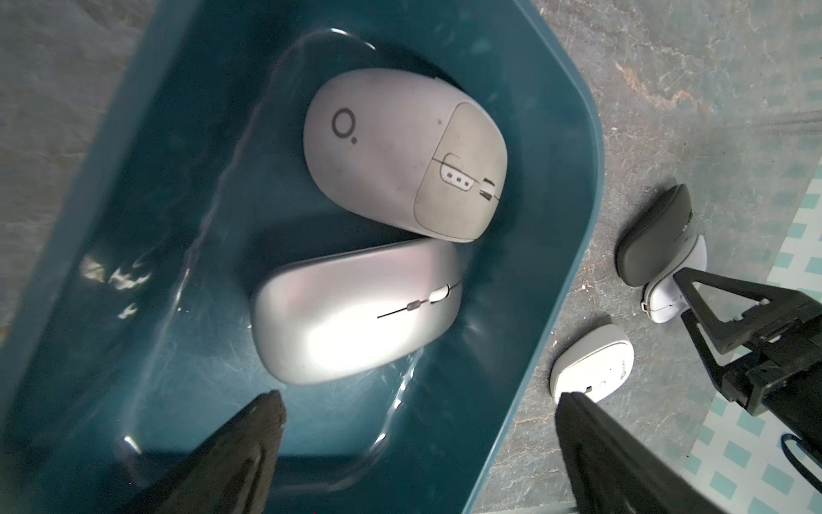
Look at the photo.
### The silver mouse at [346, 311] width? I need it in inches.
2.2

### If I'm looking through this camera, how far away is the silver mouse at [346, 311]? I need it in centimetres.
13.3

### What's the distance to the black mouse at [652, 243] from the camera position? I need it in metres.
0.263

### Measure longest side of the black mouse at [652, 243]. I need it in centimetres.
10.1

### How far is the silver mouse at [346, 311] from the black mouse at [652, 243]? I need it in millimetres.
282

